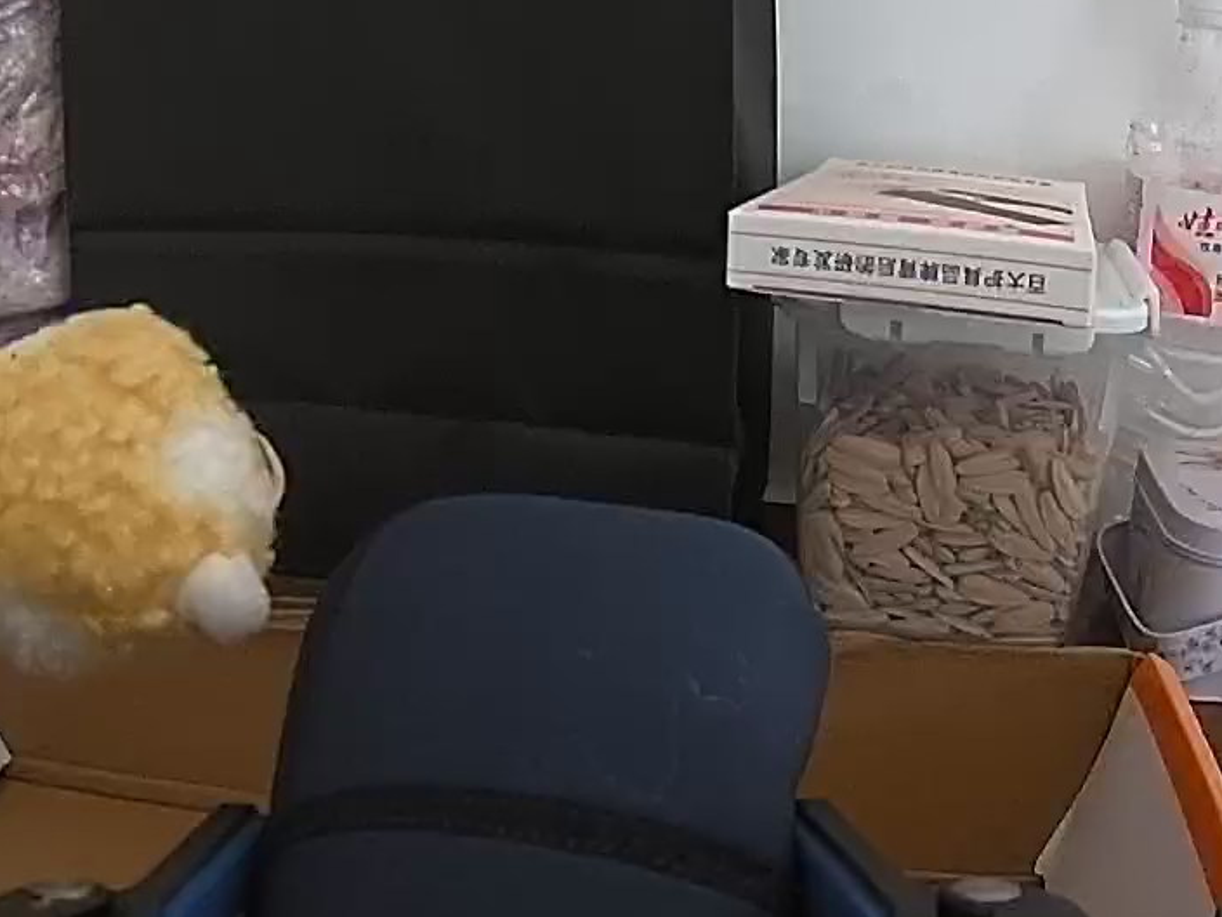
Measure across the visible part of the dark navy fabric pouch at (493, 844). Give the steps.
Real span ≈ 5.3 cm
Opposite edges: (263, 833), (794, 859)
Apparent span = √((794 - 263)² + (859 - 833)²) = 532 px
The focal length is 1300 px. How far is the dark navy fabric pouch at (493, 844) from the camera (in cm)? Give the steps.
Depth = focal length × real span / apparent span = 1300 × 5.3 / 532 = 13.0 cm
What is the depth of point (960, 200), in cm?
36.2
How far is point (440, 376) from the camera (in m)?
0.439
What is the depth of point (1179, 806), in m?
0.233
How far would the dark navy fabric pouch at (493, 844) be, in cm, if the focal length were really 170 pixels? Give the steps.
Depth = focal length × real span / apparent span = 170 × 5.3 / 532 = 1.7 cm
